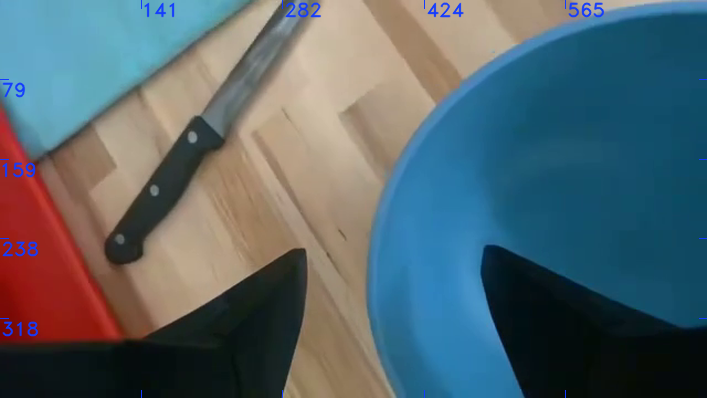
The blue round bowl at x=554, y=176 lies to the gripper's right.
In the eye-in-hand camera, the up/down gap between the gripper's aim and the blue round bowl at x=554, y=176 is 0.013m up.
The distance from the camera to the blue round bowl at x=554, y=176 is 0.149m.
